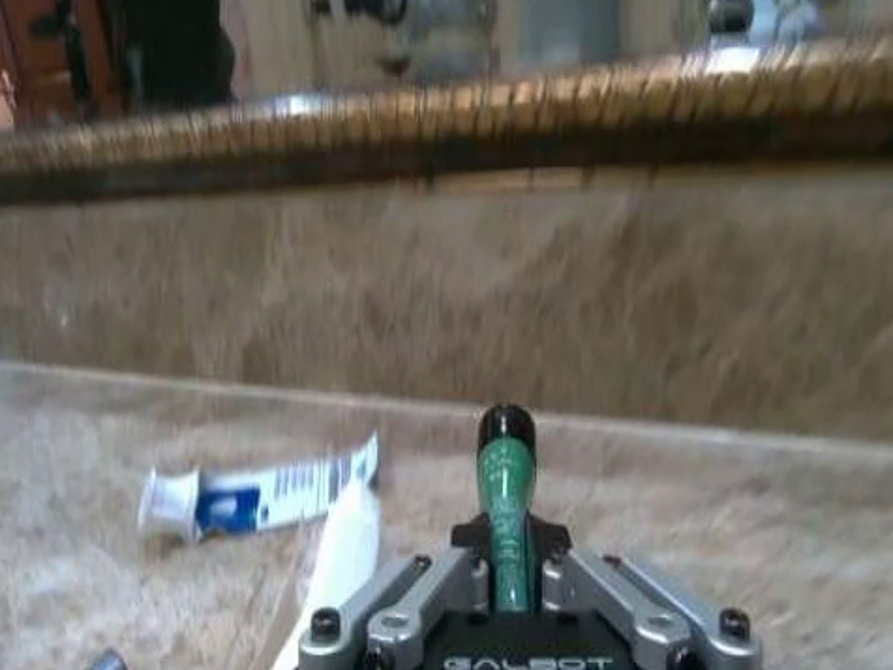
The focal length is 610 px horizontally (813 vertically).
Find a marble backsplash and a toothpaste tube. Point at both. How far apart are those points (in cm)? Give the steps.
Marble backsplash: pixel (828, 303), depth: about 34.9 cm
Toothpaste tube: pixel (194, 505), depth: about 37.8 cm
Offset in the image plane: about 38.8 cm
Depth offset = 37.8 - 34.9 = 2.9 cm
Straight-line distance = sqrt(offset in the image plane^2 + depth offset^2) = sqrt(38.8^2 + 2.9^2) = 38.9 cm
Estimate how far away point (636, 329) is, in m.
0.394
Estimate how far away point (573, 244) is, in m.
0.393
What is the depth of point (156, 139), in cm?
46.9
